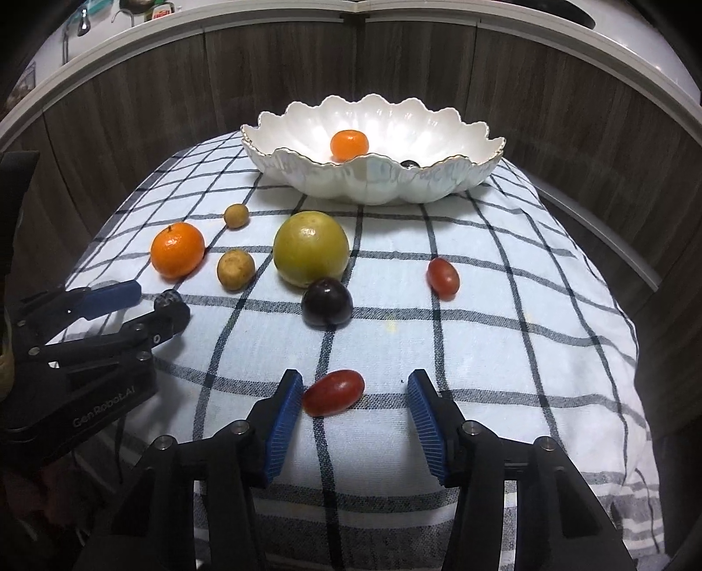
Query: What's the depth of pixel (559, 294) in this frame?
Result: 17.0 cm
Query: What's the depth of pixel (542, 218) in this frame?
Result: 23.7 cm
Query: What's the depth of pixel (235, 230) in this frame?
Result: 21.9 cm
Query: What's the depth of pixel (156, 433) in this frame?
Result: 10.5 cm
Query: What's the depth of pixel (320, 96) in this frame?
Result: 61.7 cm
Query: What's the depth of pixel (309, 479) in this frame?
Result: 10.2 cm
